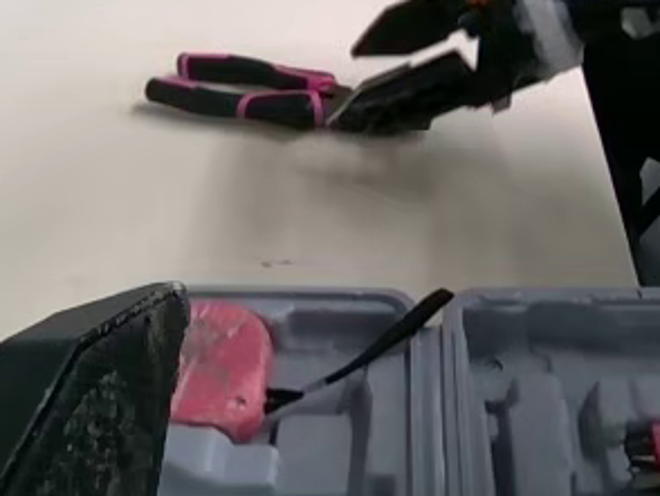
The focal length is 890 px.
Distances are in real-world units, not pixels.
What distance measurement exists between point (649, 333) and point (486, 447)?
0.080 m

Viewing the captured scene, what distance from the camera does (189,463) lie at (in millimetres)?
279

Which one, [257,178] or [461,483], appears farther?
[257,178]

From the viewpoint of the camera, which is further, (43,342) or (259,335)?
(259,335)

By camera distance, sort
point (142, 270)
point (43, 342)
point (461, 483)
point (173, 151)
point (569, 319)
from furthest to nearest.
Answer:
point (173, 151) > point (142, 270) > point (569, 319) > point (461, 483) > point (43, 342)

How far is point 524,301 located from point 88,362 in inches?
9.98

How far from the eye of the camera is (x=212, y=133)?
45.1 cm

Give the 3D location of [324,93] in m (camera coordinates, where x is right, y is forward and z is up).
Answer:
(-0.002, 0.451, 0.079)

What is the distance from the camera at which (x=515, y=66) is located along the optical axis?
384 millimetres

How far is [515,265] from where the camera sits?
0.357 meters

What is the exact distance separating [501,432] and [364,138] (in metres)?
0.200

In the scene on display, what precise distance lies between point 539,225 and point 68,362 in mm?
324

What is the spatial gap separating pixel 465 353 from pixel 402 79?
0.169 m

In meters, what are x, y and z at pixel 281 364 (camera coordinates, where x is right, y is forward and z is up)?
(-0.016, 0.313, -0.041)

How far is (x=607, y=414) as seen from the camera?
27.8cm

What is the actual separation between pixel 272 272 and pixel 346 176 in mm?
74

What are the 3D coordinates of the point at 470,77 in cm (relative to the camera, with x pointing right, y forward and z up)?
(6.5, 39.7, 7.8)

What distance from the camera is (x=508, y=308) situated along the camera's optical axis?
1.028 feet

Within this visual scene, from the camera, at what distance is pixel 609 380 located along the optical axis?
0.287 metres

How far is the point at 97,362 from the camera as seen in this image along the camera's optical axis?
0.078 meters

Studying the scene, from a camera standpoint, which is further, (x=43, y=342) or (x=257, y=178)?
(x=257, y=178)

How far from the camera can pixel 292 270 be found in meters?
0.365

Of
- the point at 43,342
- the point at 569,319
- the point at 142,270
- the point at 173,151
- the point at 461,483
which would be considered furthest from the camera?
the point at 173,151
